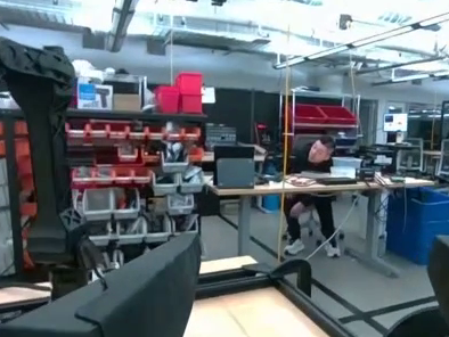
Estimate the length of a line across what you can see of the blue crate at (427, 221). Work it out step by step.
Real size ≈ 63.0 cm
Edge pixels: (417, 263), (424, 188)
Size in pixels = sqrt((424 - 417)^2 + (263 - 188)^2) = 75 px
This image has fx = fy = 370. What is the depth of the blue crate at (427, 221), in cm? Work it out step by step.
Distance = focal length * real size / size in pixels = 370 * 63.0 / 75 = 310.8 cm
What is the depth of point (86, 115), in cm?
202.9
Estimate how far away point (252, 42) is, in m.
4.96
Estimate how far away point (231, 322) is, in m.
0.59
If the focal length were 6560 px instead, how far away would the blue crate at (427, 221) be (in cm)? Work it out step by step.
Distance = focal length * real size / size in pixels = 6560 * 63.0 / 75 = 5510.4 cm
